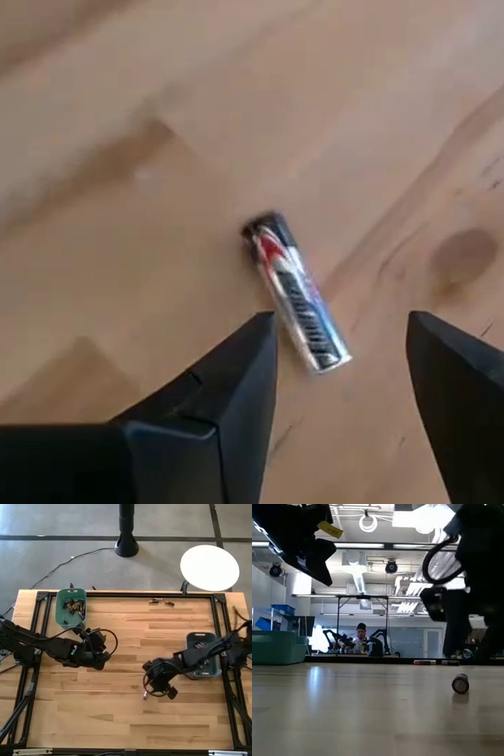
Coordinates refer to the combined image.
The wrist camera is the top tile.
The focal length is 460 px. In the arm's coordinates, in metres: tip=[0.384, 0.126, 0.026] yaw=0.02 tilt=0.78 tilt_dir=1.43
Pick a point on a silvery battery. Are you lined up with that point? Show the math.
Silvery battery: pixel (297, 293)
Where the gripper would land if it went straight down: (329, 348)
Error right in the picture ≈ -0.010 m
Error up in the picture ≈ 0.015 m
Picture right, in the arm's axes = (cos(yaw), sin(yaw)) = (cos(0.02), sin(0.02)) = (1.000, 0.020)
Picture up, in the arm's axes = (-sin(yaw), cos(yaw)) = (-0.020, 1.000)
Move = error right × picture right + error up × picture up = -0.010 × (1.000, 0.020) + 0.015 × (-0.020, 1.000) = (-0.010, 0.015) m
New position = tip + move = (0.384, 0.126) + (-0.010, 0.015) = (0.374, 0.141) m
Length of the move = √((-0.010)² + 0.015²) = 0.018 m
Lined up (within 0.02 m)? 0.018 < 0.02, so yes
